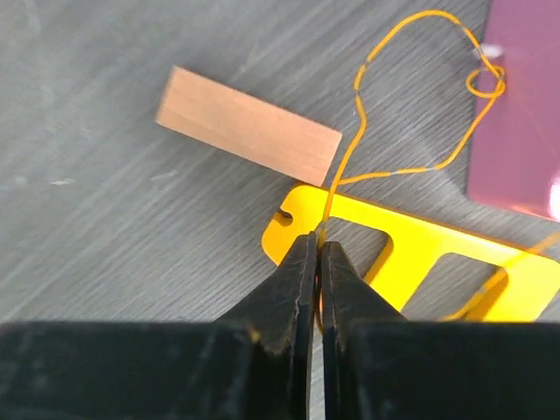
A string stretched from the spot at pixel x=136, y=256 to the spot at pixel x=258, y=132 would measure nine centimetres.
Measured from the camera, the spot at pixel x=136, y=256 is twenty-two centimetres away.
The estimated depth of the spot at pixel x=123, y=134 from the camera is twenty-one centimetres.
Between the spot at pixel x=258, y=132 and the spot at pixel x=113, y=257, the one that lies farther from the camera is the spot at pixel x=113, y=257.
The camera sees the spot at pixel x=194, y=16 at a depth of twenty centimetres.
